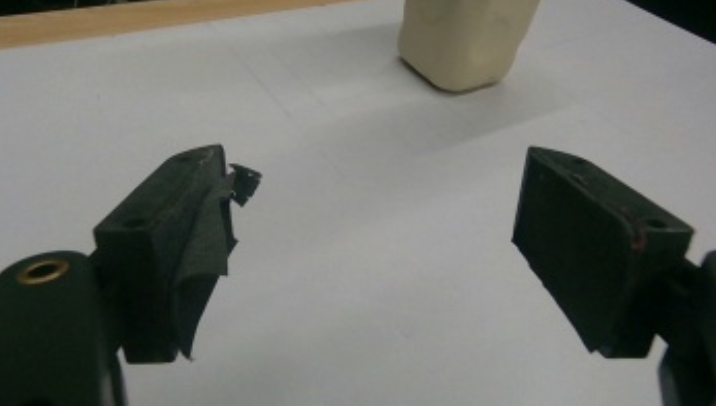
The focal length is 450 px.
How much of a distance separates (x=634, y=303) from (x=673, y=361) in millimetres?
10

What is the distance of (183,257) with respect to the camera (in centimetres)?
8.4

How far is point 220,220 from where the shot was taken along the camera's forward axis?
9.7cm

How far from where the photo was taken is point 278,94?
1.093 ft

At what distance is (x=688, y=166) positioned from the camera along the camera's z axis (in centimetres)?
34.8

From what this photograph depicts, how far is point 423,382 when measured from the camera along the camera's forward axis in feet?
0.646

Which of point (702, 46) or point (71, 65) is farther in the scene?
point (702, 46)

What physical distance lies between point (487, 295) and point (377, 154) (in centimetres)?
11.8

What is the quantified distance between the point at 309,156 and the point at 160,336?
0.716 ft

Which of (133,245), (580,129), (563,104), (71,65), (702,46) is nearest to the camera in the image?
(133,245)

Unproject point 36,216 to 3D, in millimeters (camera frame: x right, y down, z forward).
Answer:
(-165, 7, 226)

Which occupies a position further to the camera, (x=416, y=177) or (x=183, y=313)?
(x=416, y=177)

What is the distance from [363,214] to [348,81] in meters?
0.143

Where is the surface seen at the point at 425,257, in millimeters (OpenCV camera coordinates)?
(37, 30, 246)

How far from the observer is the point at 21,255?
0.209 metres

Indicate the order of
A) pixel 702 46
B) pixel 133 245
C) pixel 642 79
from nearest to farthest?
1. pixel 133 245
2. pixel 642 79
3. pixel 702 46

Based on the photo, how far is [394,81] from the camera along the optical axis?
370mm

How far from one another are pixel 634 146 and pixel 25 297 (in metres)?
0.401

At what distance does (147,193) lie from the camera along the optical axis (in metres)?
0.084

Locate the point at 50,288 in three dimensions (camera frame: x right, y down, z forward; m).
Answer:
(-0.046, 0.013, 0.066)

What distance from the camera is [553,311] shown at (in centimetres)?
23.3

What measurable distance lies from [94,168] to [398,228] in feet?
0.586

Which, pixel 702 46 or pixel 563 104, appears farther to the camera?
pixel 702 46
